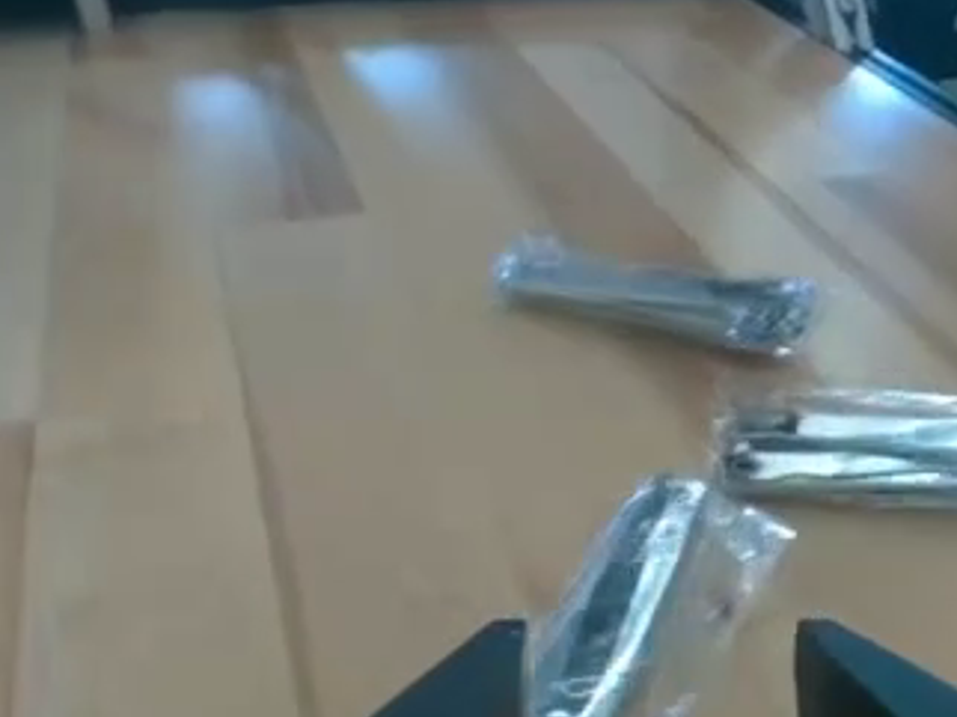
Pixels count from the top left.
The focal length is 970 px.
Query: In this picture, the small silver packet located at (732, 313) is left of the gripper or right?
Result: right
Query: Vertically, in the tool's frame, how far is it from the tool tip's line to the small silver packet located at (732, 313)? Answer in metres. Leave out the unit. Count up as positive.
Result: 0.014
